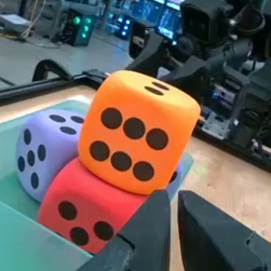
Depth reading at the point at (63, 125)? 13.3 inches
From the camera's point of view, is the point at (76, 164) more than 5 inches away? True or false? true
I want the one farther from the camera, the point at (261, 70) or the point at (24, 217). the point at (261, 70)
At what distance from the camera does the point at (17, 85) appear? 23.3 inches
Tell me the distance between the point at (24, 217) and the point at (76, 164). 2.5 inches
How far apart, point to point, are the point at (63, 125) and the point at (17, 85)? 11.6 inches
